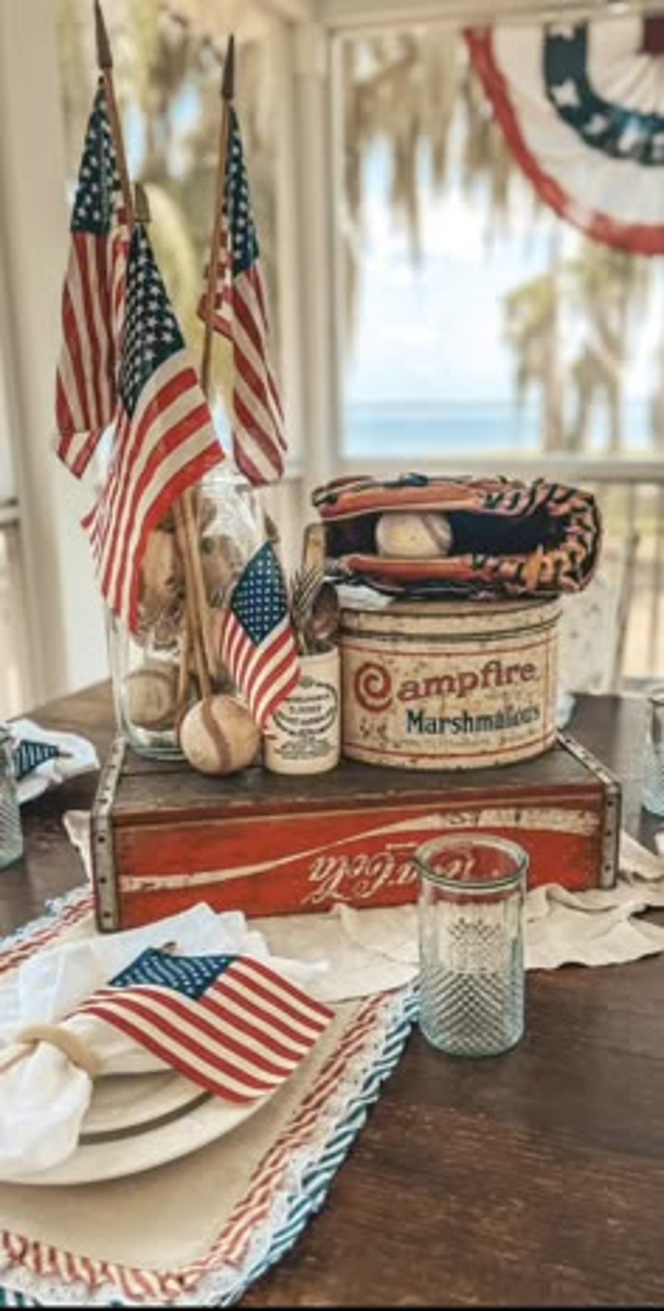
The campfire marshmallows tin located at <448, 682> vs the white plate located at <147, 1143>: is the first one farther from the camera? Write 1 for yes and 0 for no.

1

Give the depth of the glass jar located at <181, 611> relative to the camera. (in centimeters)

Somewhere near 136 cm.

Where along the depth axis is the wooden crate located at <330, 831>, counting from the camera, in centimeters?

Around 130 cm.

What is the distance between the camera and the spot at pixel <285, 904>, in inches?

I'd estimate 52 in.

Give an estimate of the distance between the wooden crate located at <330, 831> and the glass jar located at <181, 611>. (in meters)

About 0.24 m apart.

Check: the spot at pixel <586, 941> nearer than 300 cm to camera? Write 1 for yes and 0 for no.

1

